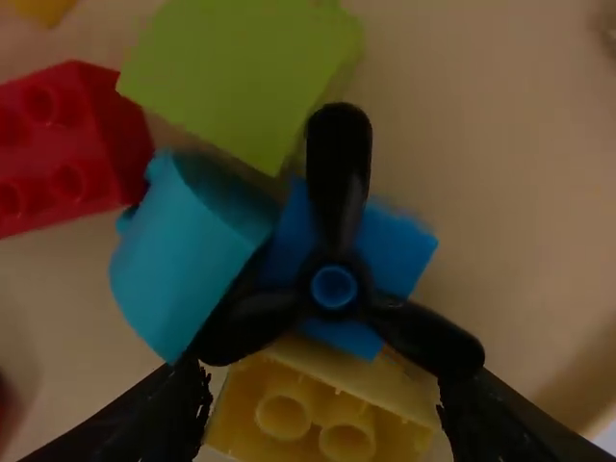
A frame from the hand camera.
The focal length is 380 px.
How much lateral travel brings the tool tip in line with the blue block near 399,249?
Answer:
16 mm right
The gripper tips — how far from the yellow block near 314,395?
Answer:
approximately 12 mm
